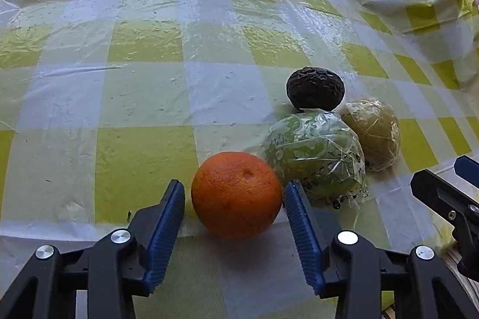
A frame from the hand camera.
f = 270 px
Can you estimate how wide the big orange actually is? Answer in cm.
Roughly 3.9 cm
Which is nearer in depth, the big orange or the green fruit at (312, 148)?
The big orange
